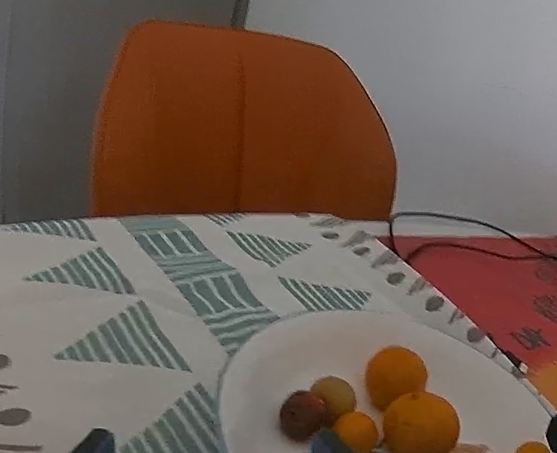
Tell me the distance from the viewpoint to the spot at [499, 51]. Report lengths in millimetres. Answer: 951 millimetres.
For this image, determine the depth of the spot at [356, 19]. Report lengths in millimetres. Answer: 1279 millimetres.
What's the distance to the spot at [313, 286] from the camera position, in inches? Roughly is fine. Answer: 17 inches.
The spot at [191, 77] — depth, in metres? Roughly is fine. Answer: 0.72 metres.
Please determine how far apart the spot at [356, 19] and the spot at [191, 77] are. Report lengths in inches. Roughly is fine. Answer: 28 inches.
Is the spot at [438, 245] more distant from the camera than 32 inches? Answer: No.
